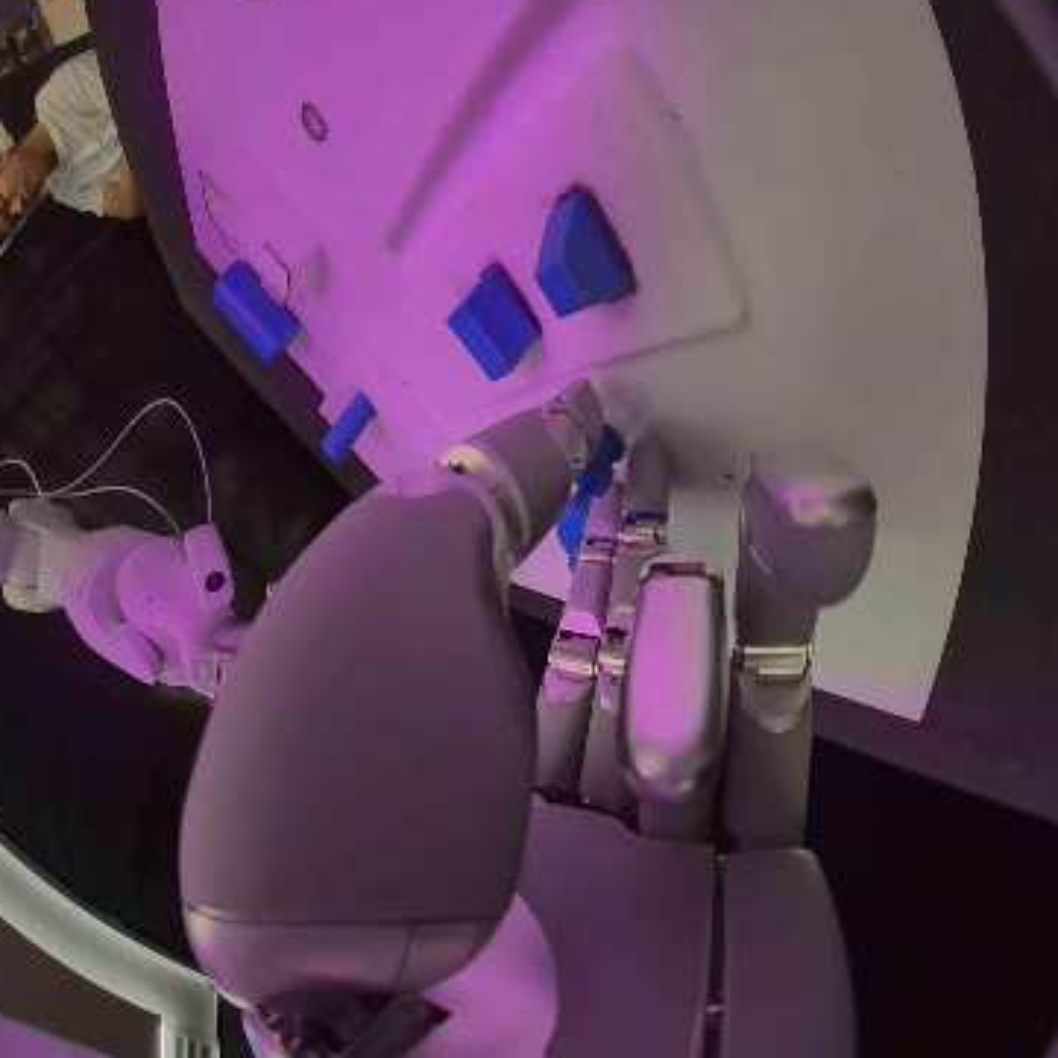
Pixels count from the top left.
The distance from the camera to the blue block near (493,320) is 102 millimetres.
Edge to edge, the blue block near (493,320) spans 19 millimetres.
